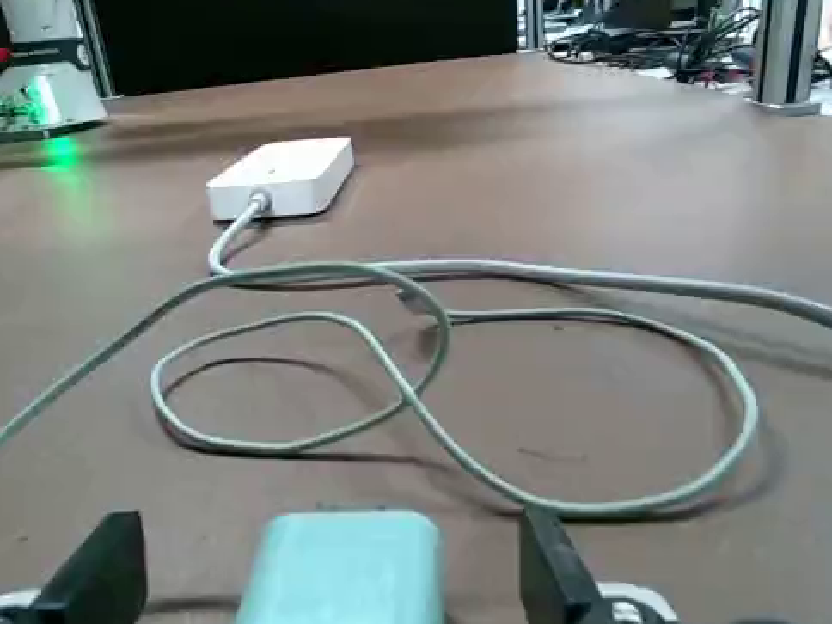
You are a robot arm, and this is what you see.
In the image from the wrist camera, what shift lines the gripper up on the white power strip (centimeters)? No need to be exact. Leave out the unit. Count right and up as positive.
=> -5, 10
Determine the axial distance between the fingertips and the white power strip. (Unit: centimeters) No need to be exact. Leave out the unit.
=> 34
